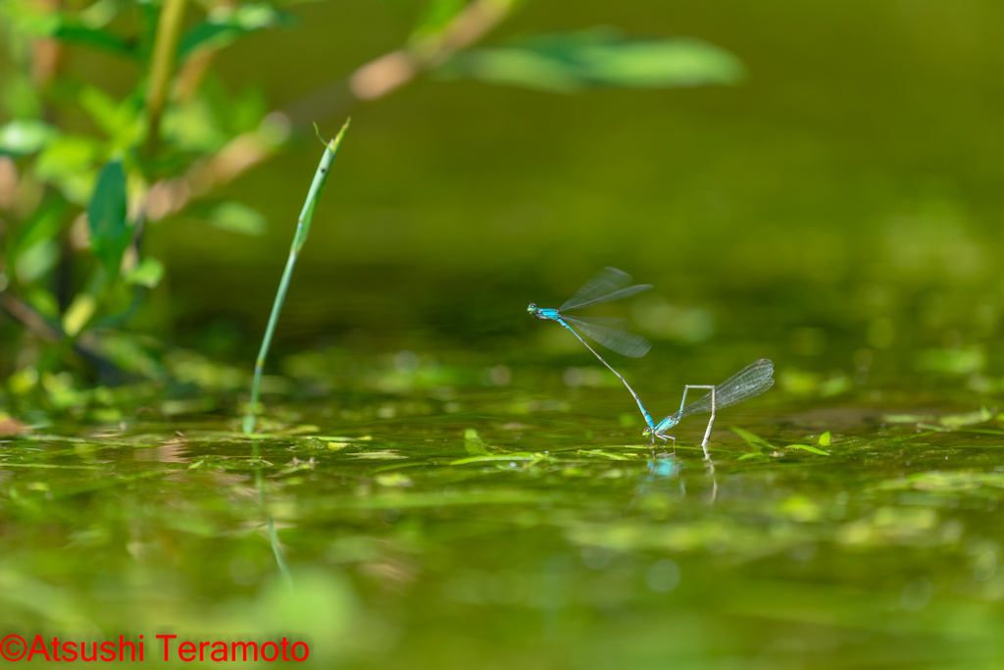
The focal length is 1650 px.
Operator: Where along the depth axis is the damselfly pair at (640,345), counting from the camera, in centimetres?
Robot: 33.6 centimetres
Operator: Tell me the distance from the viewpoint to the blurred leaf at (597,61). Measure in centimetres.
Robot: 35.0 centimetres
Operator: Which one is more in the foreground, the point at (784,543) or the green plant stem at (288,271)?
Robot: The point at (784,543)
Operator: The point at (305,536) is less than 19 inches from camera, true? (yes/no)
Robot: Yes
